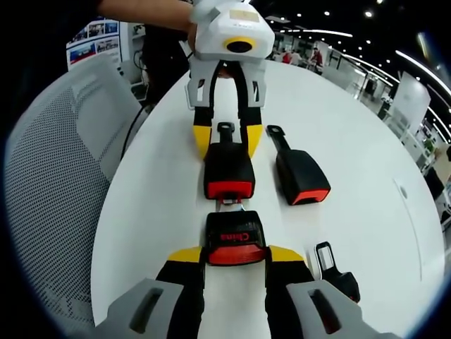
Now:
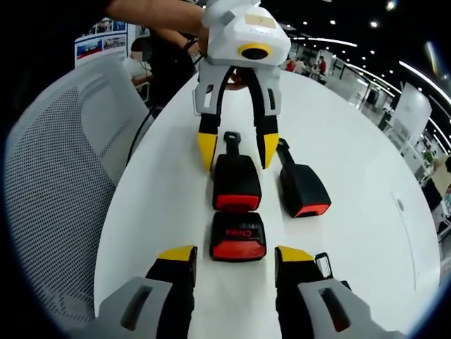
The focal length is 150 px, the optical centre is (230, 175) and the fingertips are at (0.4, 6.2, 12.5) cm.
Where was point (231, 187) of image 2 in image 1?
[225, 174]
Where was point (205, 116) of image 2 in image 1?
[198, 109]
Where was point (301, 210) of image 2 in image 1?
[299, 197]
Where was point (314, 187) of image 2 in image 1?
[312, 173]
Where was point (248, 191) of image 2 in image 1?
[241, 178]
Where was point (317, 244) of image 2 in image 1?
[317, 232]
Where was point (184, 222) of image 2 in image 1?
[178, 213]
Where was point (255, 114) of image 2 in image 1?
[239, 106]
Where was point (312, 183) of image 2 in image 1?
[310, 168]
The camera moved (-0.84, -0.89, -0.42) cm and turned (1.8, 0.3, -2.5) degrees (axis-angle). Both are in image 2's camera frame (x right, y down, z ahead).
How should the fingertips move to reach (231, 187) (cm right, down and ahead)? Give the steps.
Same point in image 1: (225, 174)
Lens distortion: small
With the camera's turn undone = (225, 174) rotated by (-1.8, -0.3, 2.5) degrees = (224, 178)
Shift in y = 178 - 187 = -9 px, too small to triangulate
Depth: about 15.3 cm
Right of the camera = (x - centre x) * depth / focal length = (231 - 230) * 15.3 / 150 = 0.1 cm
Down from the camera = (y - centre y) * depth / focal length = (187 - 175) * 15.3 / 150 = 1.2 cm
Offset = (right, down, depth) - fingertips = (0.1, 1.2, 15.3) - (0.4, 6.2, 12.5) = (-0.3, -5.0, 2.8) cm
If I closed now, would that point be between the fingertips? no
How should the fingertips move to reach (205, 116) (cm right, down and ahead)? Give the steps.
Same point in image 1: (198, 109)
Lens distortion: small
With the camera's turn undone = (198, 109) rotated by (-1.8, -0.3, 2.5) degrees = (200, 113)
Shift in x = 200 - 205 = -5 px, too small to triangulate
Depth: about 15.6 cm
Right of the camera: about -2.8 cm
Down from the camera: about -6.6 cm
Offset = (right, down, depth) - fingertips = (-2.8, -6.6, 15.6) - (0.4, 6.2, 12.5) = (-3.2, -12.8, 3.1) cm
If I closed now, would that point be between the fingertips? no
